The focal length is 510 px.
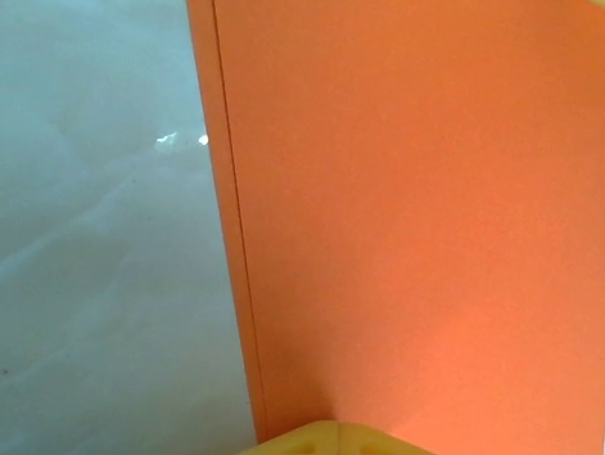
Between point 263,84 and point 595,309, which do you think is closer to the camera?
point 263,84

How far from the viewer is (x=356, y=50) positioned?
8.0cm

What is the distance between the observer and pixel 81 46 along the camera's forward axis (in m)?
0.065

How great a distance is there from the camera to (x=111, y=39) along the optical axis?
6.6 centimetres

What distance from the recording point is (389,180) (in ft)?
0.285

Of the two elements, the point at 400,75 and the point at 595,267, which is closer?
the point at 400,75

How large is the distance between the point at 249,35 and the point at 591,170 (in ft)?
0.269

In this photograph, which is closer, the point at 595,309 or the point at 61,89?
the point at 61,89

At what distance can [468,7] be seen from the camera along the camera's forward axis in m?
0.087

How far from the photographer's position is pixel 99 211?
0.069 m

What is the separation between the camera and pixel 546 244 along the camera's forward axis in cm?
10.8

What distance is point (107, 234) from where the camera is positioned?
0.228 feet

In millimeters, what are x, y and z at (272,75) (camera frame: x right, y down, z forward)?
(-4, -22, 75)

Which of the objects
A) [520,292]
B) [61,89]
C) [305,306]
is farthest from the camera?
[520,292]

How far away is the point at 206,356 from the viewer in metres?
0.078

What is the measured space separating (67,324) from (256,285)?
2.7cm

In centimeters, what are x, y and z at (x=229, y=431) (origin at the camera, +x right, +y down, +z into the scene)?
(-1.2, 3.4, 8.2)

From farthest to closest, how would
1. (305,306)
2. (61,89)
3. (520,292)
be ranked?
(520,292) > (305,306) > (61,89)

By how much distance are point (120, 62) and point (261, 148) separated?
0.070 feet

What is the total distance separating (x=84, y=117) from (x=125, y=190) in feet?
0.034

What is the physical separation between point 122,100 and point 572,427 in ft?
0.428

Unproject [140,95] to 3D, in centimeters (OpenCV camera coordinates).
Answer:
(-2.1, -1.7, 6.8)

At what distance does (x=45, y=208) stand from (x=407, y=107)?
0.057 m
